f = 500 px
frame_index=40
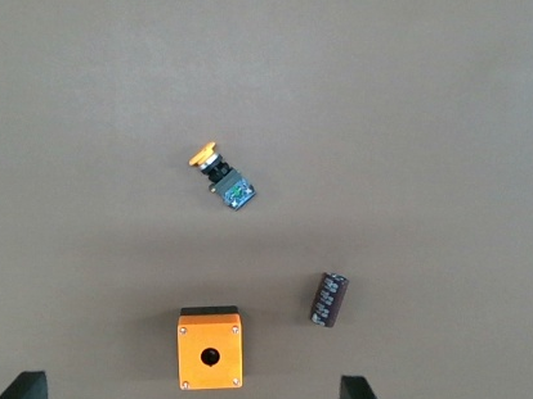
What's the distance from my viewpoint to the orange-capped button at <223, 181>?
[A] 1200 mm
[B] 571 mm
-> [B] 571 mm
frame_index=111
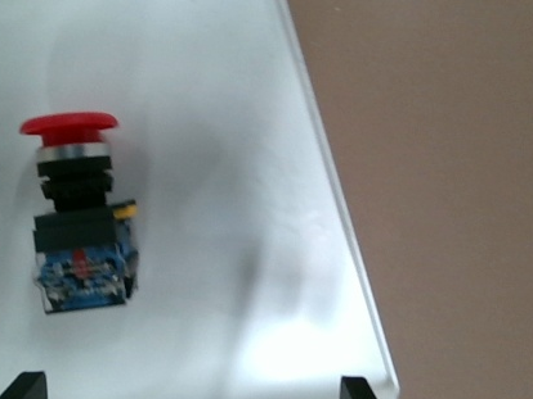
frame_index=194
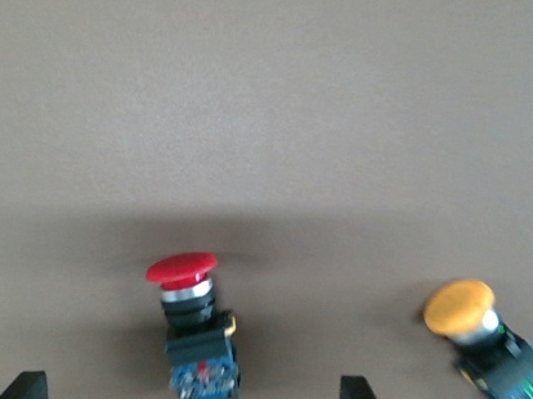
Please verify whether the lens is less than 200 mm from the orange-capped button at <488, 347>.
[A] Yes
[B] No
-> [B] No
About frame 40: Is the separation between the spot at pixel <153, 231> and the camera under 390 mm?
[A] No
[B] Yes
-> [A] No
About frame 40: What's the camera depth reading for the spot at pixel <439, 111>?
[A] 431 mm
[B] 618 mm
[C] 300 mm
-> [B] 618 mm
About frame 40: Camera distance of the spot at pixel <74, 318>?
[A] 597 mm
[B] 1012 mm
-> [A] 597 mm
